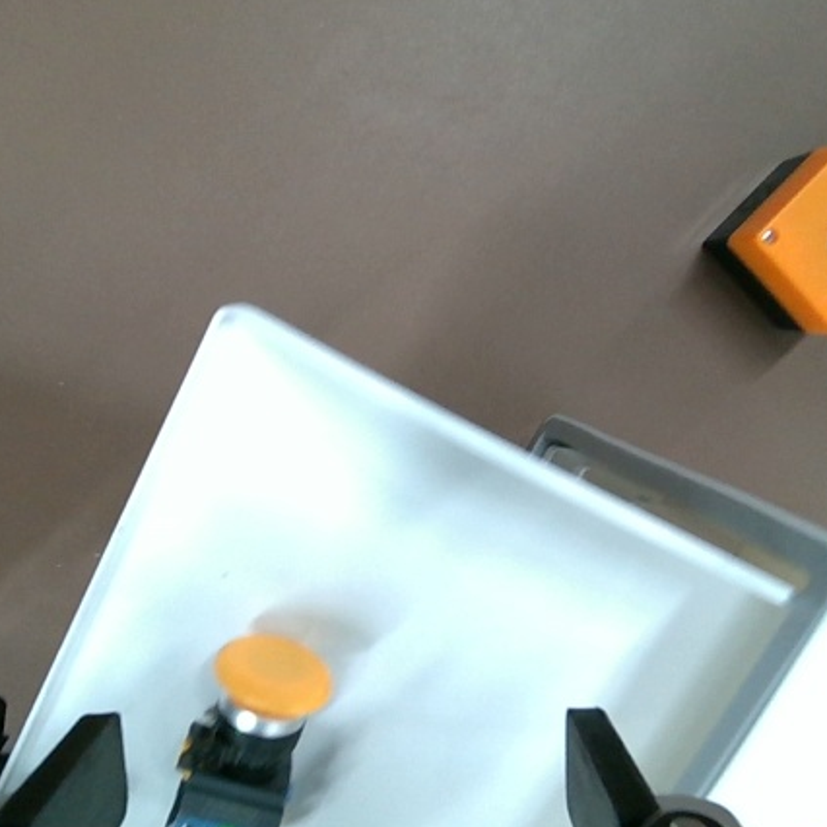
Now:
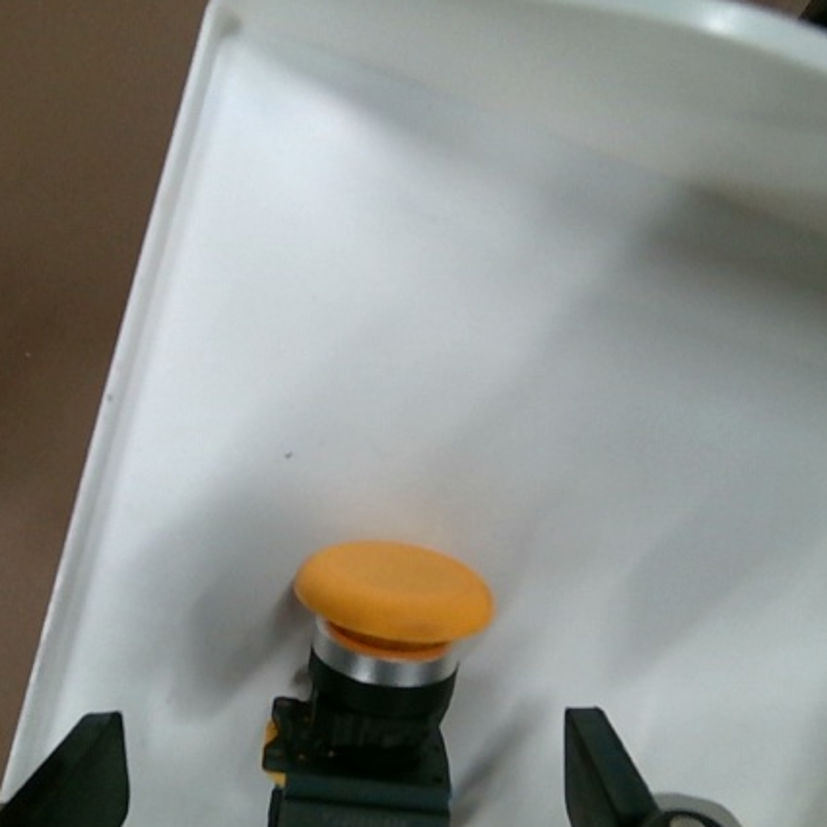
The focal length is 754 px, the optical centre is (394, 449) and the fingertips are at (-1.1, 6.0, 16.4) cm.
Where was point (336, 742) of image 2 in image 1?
[222, 760]
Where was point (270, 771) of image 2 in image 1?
[182, 768]
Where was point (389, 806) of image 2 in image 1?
[248, 801]
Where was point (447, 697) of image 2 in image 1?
[294, 742]
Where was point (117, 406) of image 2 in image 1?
[123, 535]
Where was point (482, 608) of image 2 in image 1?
[322, 696]
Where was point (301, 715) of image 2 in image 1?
[205, 737]
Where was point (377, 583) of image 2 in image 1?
[263, 671]
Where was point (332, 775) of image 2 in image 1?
[218, 778]
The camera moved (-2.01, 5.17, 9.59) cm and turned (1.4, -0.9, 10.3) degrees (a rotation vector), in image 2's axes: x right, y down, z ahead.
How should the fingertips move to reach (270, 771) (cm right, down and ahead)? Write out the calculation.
Same point in image 1: (182, 768)
Lens distortion: too large to triangulate
Depth ≈ 16.0 cm
Right of the camera = (x - centre x) * depth / focal length = (270 - 394) * 16.0 / 754 = -2.6 cm
Down from the camera = (y - centre y) * depth / focal length = (771 - 449) * 16.0 / 754 = 6.8 cm
Offset = (right, down, depth) - fingertips = (-2.6, 6.8, 16.0) - (-1.1, 6.0, 16.4) = (-1.5, 0.8, -0.4) cm
Is that point where the fingertips would close? yes
